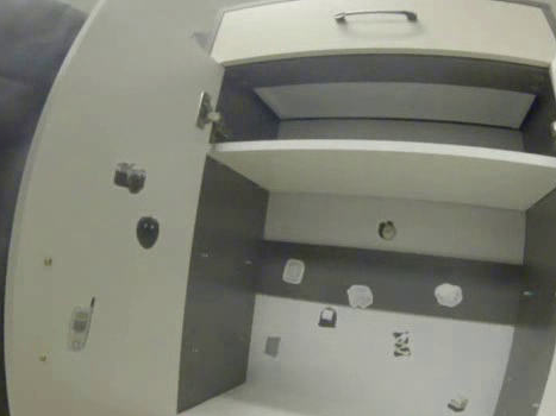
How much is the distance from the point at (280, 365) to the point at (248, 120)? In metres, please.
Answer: 0.547
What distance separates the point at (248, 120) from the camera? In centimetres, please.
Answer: 65.6
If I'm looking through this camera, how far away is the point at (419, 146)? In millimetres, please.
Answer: 448
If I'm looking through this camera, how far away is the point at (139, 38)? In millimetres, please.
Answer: 368
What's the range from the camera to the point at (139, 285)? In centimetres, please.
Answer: 38.9
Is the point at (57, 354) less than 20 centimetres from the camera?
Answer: No.
